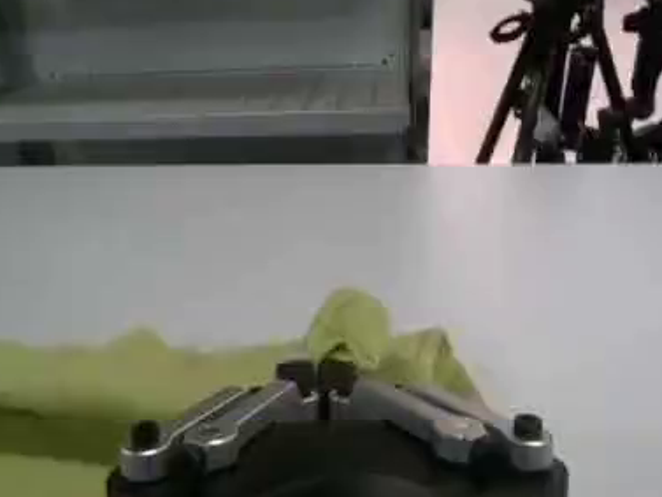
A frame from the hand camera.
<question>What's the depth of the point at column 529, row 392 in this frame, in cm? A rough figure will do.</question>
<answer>26 cm</answer>
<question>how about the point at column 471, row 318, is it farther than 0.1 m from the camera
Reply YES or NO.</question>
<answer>YES</answer>
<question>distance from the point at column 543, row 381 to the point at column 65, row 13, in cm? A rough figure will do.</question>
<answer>138 cm</answer>
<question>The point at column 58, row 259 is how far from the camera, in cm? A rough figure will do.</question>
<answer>39 cm</answer>
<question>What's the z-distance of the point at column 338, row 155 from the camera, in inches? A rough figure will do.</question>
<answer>52 in</answer>
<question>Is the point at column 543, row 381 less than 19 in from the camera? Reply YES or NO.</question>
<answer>YES</answer>
